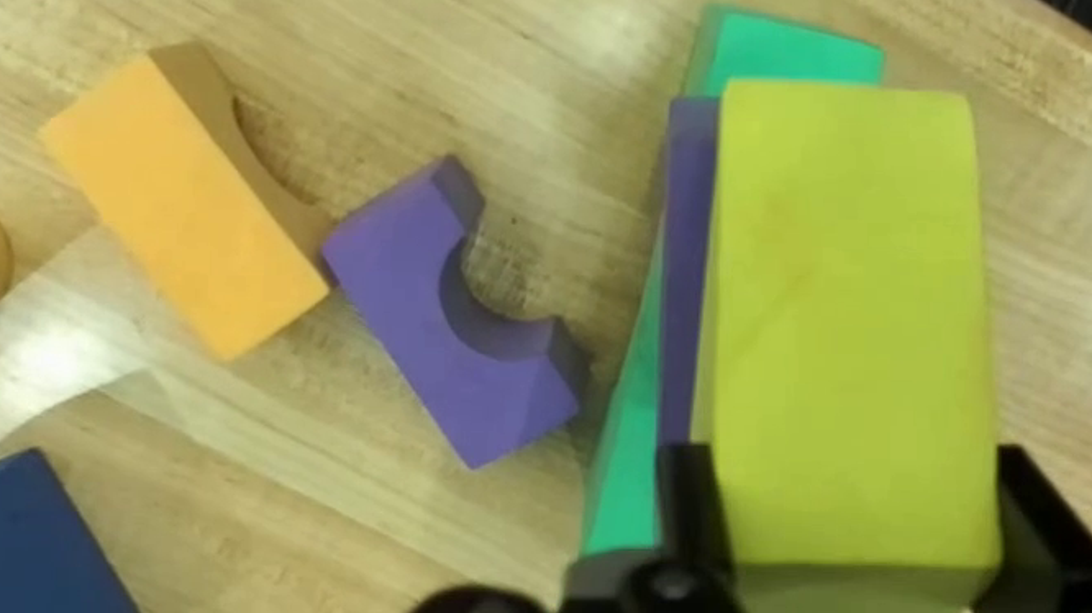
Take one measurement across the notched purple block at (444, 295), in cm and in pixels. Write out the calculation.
Actual span: about 7.8 cm
Edge pixels: (381, 195), (536, 441)
Apparent span = sqrt((536 - 381)^2 + (441 - 195)^2) = 291 px
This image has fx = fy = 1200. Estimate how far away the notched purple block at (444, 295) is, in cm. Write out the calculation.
Depth = focal length * actual span / apparent span = 1200 * 7.8 / 291 = 32.2 cm
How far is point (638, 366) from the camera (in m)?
0.29
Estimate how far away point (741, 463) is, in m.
0.15
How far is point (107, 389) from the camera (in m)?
0.37
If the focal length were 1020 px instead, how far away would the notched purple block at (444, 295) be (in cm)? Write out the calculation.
Depth = focal length * actual span / apparent span = 1020 * 7.8 / 291 = 27.3 cm
